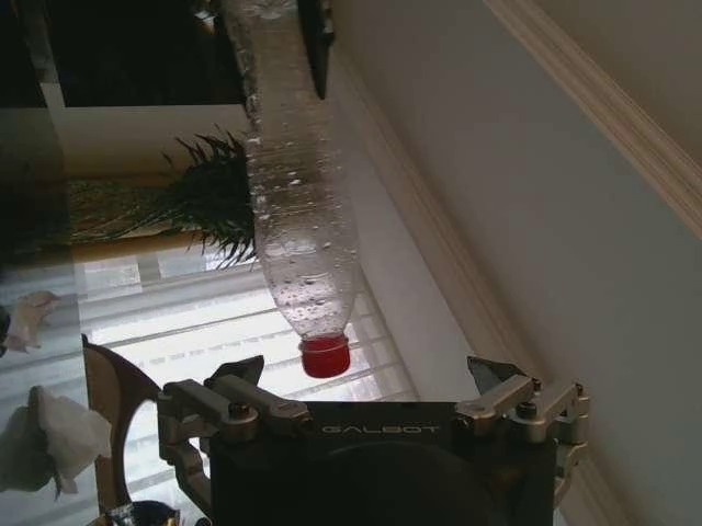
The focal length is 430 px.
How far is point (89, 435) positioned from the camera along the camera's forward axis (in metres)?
0.398
